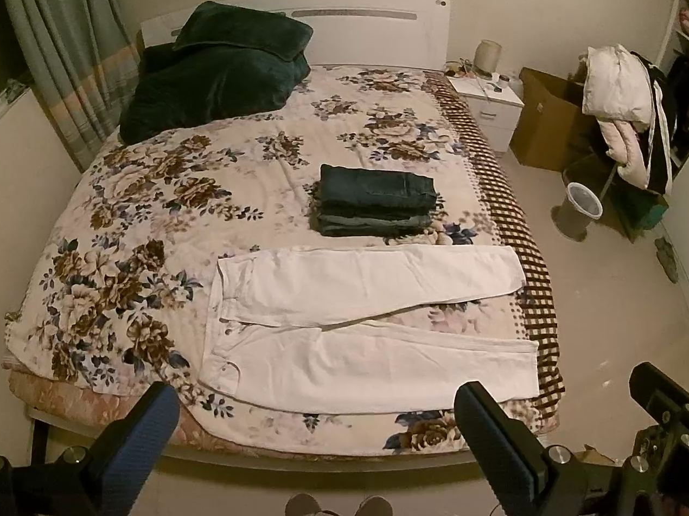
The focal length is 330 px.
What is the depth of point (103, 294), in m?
0.886
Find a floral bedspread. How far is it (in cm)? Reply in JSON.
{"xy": [110, 317], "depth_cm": 84.6}
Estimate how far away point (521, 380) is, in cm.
71.8
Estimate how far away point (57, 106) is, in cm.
108.8
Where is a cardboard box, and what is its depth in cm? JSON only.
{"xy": [553, 134], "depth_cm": 158.1}
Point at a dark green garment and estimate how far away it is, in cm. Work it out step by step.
Location: (387, 195)
Opposite edges: (319, 189), (436, 200)
Size in pixels = √((436 − 319)² + (200 − 189)²) = 118 px
True size ≈ 33.5 cm
Depth = focal length × true size / size in pixels = 330 × 33.5 / 118 = 93.7 cm
